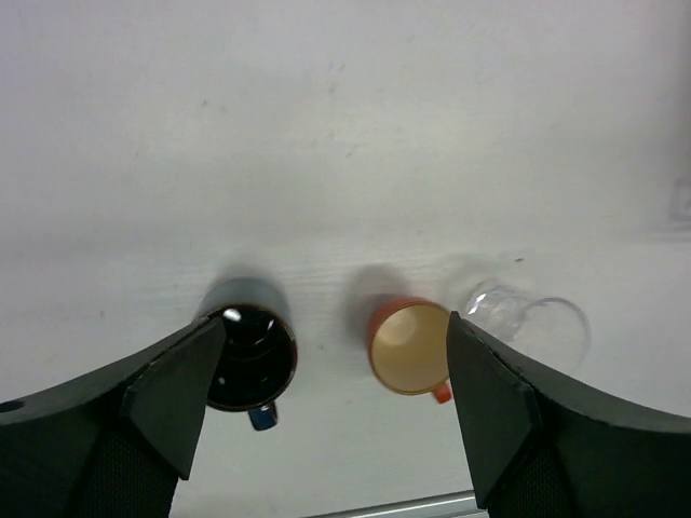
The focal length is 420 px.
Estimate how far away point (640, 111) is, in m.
0.327
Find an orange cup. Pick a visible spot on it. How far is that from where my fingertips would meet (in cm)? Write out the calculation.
Where the fingertips would meet: at (328, 331), depth ≈ 14.8 cm
Orange cup: at (409, 345), depth ≈ 28.1 cm
Forward = object depth - fingertip depth = 28.1 - 14.8 = 13.3 cm
Right of the fingertips ≈ 4.6 cm
Down from the fingertips ≈ 3.1 cm
Total distance = √(forward² + right² + down²) = √(13.3² + 4.6² + 3.1²) = 14.4 cm
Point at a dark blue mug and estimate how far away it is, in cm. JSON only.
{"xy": [251, 359], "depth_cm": 25.2}
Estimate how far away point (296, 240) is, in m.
0.301
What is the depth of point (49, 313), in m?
0.281
